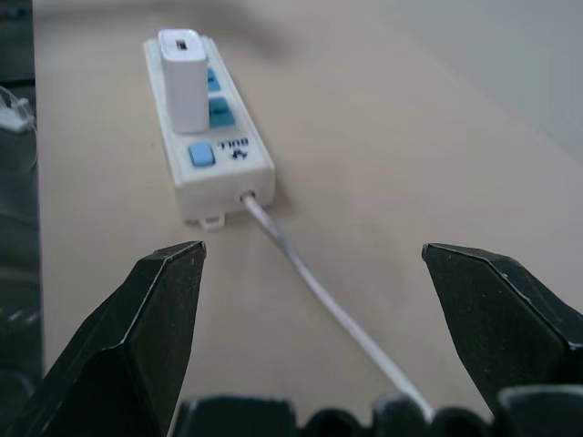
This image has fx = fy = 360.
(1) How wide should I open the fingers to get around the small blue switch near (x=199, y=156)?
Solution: 1.4 cm.
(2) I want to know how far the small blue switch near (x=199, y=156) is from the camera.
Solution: 21.2 cm.
